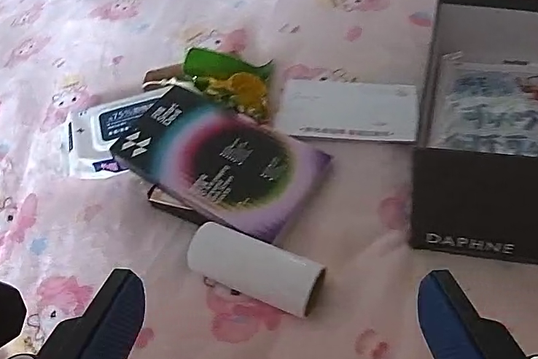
Say whether the white roll at (254, 270) appears up or down from the cartoon-printed pack at (512, 124) in the image.
Down.
Direction check: does moving the white roll at (254, 270) to the cartoon-printed pack at (512, 124) mean going left or right in the image?
Right.
Horizontal centring check: should the white envelope at (352, 109) move left or right, with the camera held still?
Left.
In camera-relative terms, what left/right, up/down and forward/back movement carries the white roll at (254, 270) to the position of the dark colourful box at (228, 168)? Report lengths in millimetres. No need to be exact.
26 millimetres left, then 73 millimetres up, then 66 millimetres forward.
Robot gripper fingers open to 55 millimetres: is the white roll at (254, 270) too wide to fit between them? (Y/N)
N.
Looking at the frame, which way is the white envelope at (352, 109) from the dark colourful box at (228, 168), up or down?
Up.
